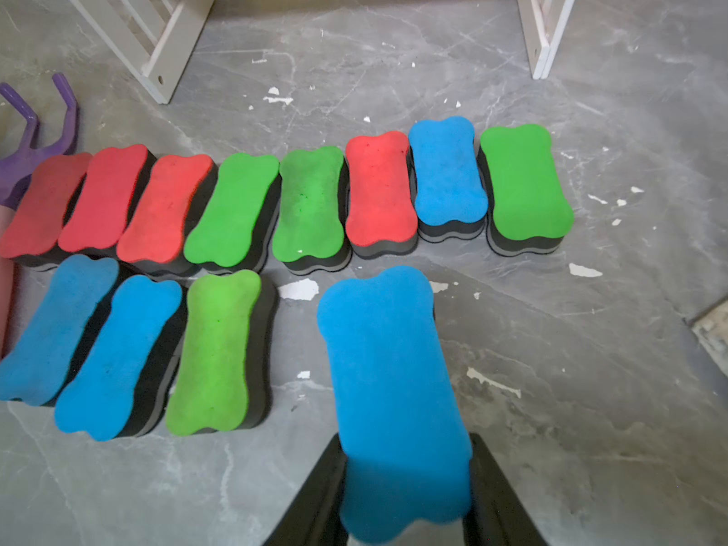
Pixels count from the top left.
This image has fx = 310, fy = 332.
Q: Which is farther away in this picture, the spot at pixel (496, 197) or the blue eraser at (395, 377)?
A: the spot at pixel (496, 197)
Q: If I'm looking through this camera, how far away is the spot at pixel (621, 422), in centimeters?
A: 12.5 centimeters
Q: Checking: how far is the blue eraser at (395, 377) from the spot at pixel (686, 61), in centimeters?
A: 29.3 centimeters
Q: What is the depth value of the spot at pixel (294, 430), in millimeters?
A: 150 millimeters
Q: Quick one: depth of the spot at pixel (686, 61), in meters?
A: 0.190 meters
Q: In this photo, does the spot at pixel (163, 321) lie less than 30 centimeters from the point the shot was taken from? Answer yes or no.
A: yes
